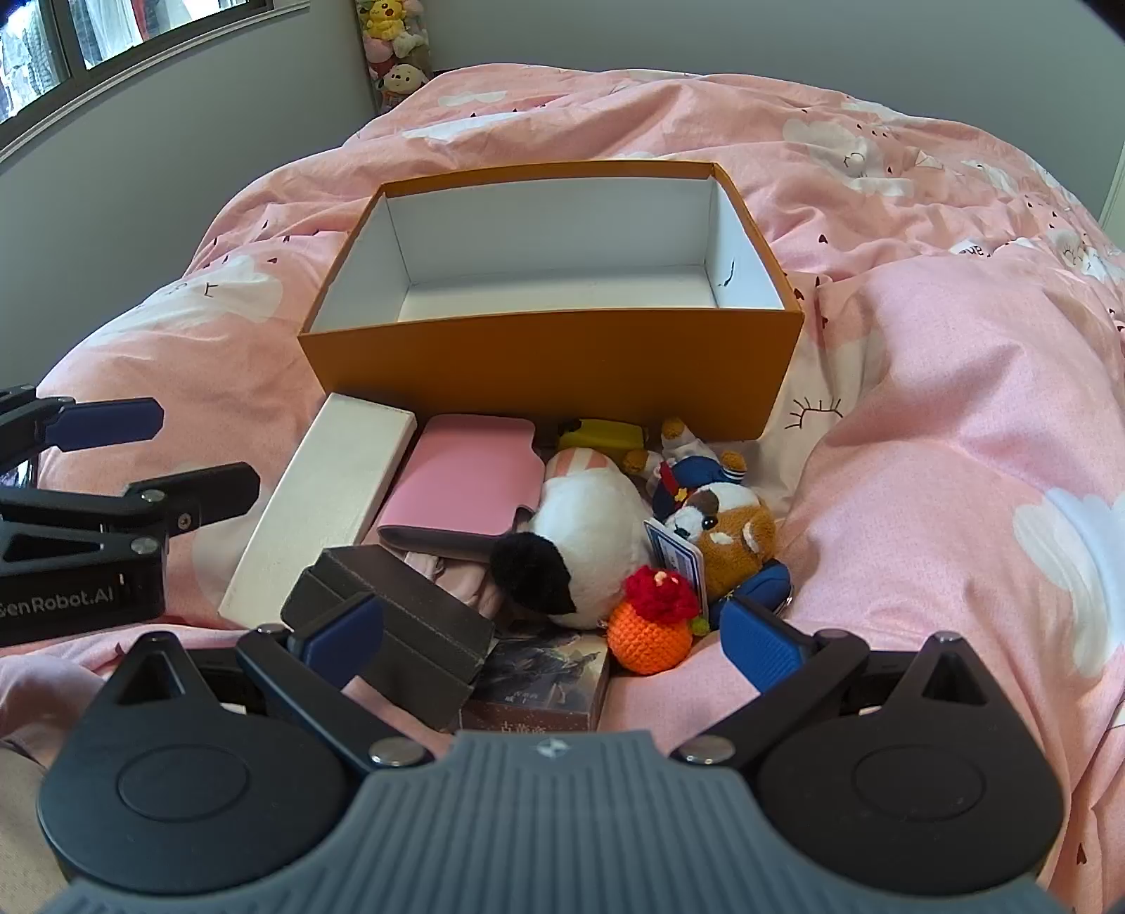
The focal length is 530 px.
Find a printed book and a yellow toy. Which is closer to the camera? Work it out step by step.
Printed book: at (541, 676), depth ≈ 23.9 cm
Yellow toy: at (604, 433), depth ≈ 31.7 cm
Compare the depths: 23.9 < 31.7
Closer to the camera: printed book
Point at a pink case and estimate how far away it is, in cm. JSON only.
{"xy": [464, 479], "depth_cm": 28.2}
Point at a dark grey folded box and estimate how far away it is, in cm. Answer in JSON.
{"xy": [401, 619], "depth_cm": 19.3}
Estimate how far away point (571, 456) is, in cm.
30.3
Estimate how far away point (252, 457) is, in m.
0.32
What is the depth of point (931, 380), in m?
0.24
